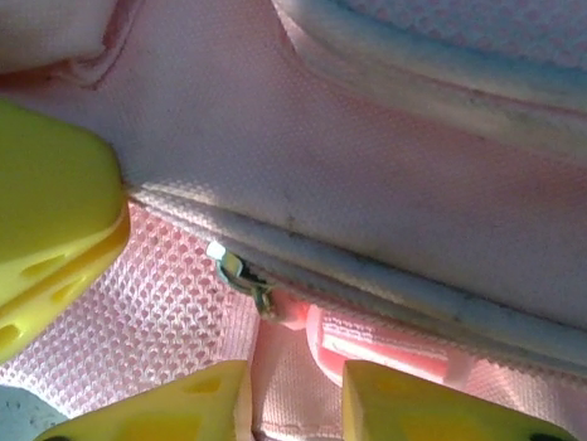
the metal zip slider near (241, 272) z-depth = 9 cm.
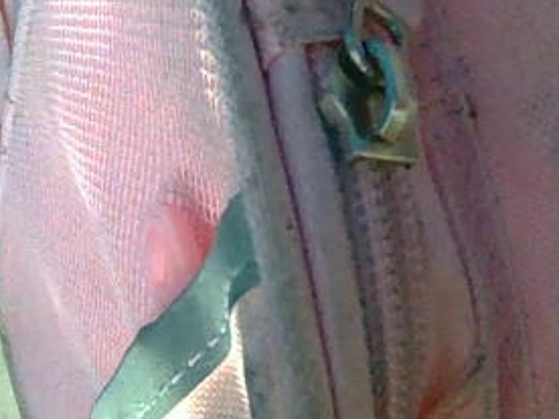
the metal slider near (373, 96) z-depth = 8 cm.
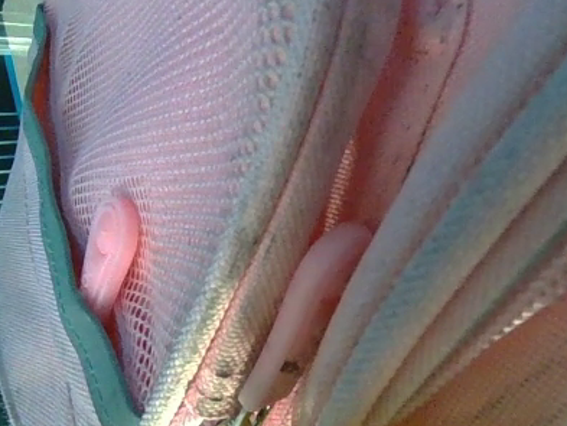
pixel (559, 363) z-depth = 7 cm.
